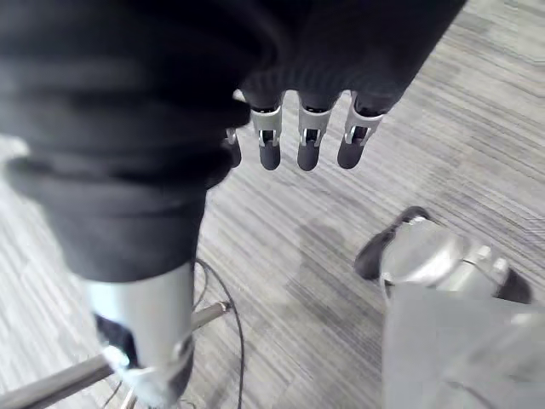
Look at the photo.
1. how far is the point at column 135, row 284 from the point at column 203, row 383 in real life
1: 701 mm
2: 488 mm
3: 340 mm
1
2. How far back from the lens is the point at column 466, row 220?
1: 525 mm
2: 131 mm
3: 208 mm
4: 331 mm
1
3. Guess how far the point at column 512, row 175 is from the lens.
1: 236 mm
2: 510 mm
2
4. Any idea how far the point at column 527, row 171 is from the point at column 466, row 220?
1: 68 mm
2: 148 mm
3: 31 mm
2
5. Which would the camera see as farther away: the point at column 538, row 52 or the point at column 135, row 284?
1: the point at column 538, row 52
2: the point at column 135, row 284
1
